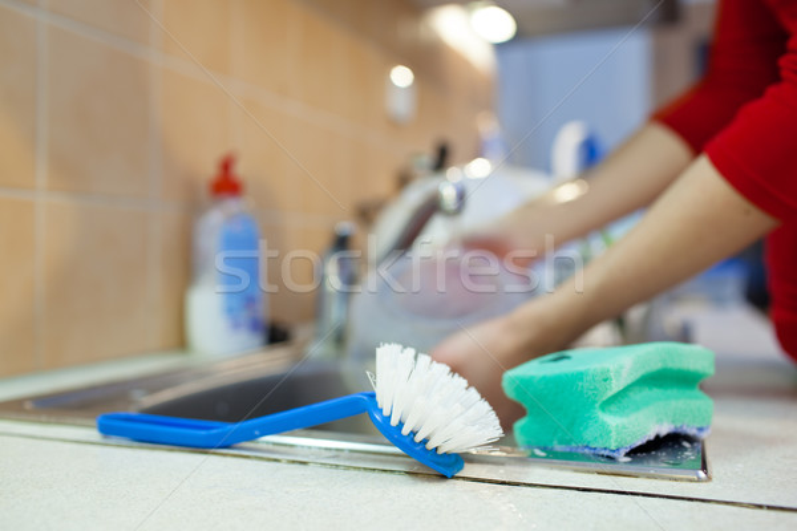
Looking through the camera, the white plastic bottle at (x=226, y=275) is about 108.7 cm away.
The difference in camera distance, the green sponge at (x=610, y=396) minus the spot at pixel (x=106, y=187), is -36.4 cm.
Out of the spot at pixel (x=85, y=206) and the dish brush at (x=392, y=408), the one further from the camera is the spot at pixel (x=85, y=206).
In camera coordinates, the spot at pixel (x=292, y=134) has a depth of 132.8 cm.
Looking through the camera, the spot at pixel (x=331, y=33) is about 145.6 cm away.
